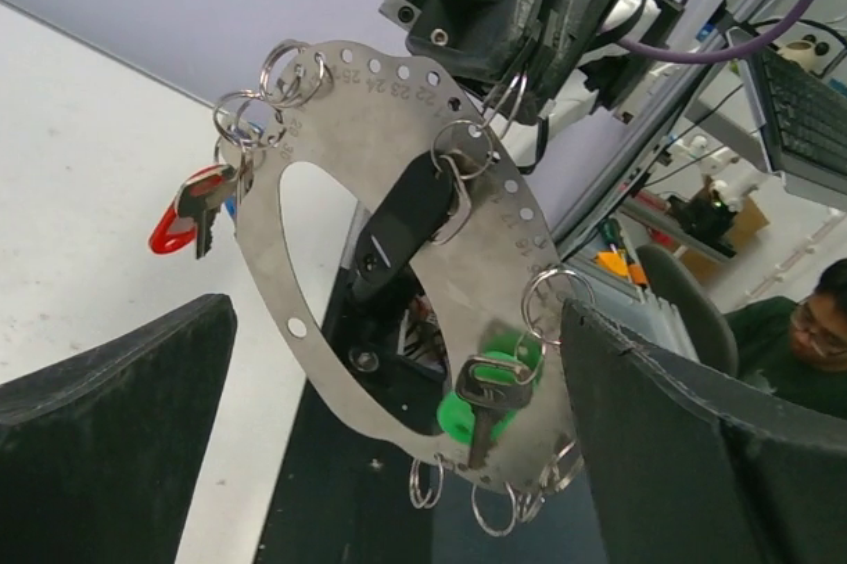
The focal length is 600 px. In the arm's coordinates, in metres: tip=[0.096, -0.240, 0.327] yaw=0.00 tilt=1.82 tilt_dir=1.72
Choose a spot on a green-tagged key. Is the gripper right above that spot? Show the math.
Green-tagged key: pixel (480, 401)
Spot straight below the gripper: below the image
Error right in the image: about 0.052 m
Error up in the image: about 0.021 m
Image right, in the arm's axes = (cos(yaw), sin(yaw)) = (cos(0.00), sin(0.00)) = (1.000, 0.000)
Image up, in the arm's axes = (-sin(yaw), cos(yaw)) = (0.000, 1.000)
Move = error right * image right + error up * image up = 0.052 * (1.000, 0.000) + 0.021 * (0.000, 1.000) = (0.052, 0.021) m
New position = tip + move = (0.096, -0.240) + (0.052, 0.021) = (0.148, -0.219) m
Distance to move = sqrt(0.052^2 + 0.021^2) = 0.056 m
Lined up (within 0.02 m)? 0.056 >= 0.02, so no
